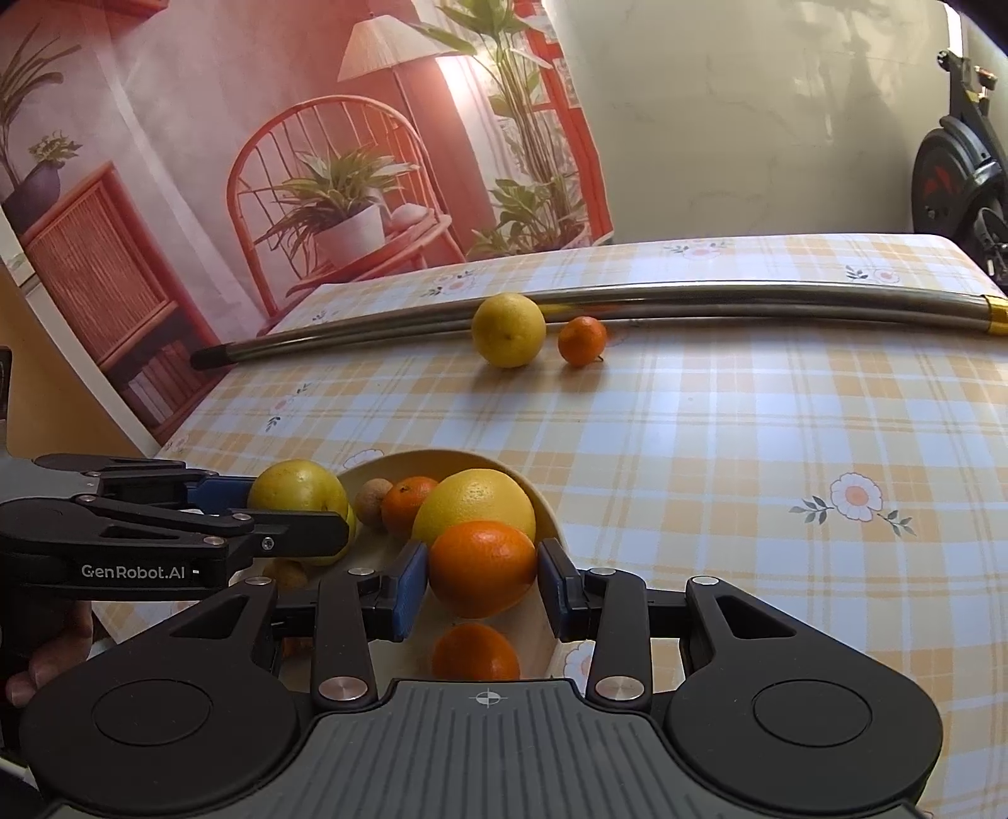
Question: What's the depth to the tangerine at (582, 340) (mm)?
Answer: about 312 mm

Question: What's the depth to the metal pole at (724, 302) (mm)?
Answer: about 300 mm

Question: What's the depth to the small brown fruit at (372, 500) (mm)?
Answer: about 263 mm

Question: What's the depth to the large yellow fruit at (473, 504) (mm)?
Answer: about 199 mm

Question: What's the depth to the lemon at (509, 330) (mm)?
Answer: about 321 mm

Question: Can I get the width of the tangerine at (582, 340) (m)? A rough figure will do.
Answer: about 0.04 m

